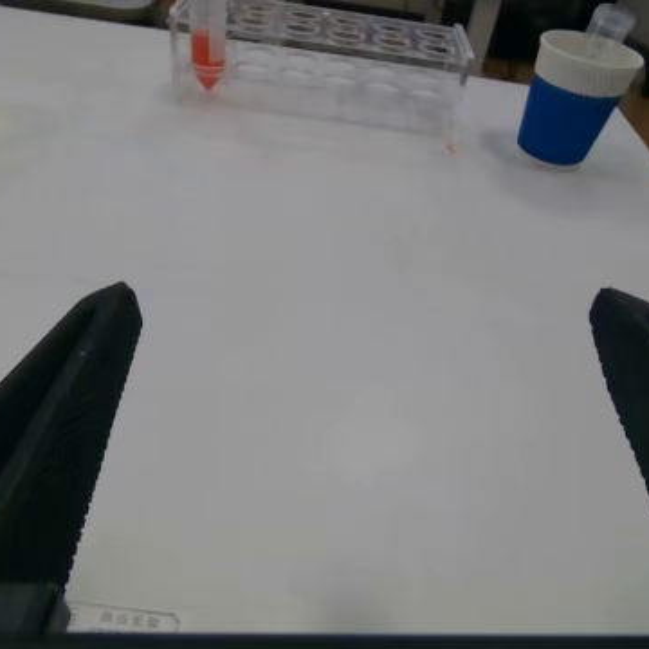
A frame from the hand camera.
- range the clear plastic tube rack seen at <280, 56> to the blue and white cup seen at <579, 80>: 9.8 inches
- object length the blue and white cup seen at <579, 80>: 4.0 inches
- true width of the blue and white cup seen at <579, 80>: 2.5 inches
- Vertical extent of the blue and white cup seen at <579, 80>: 3.7 inches
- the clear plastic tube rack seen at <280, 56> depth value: 20.2 inches
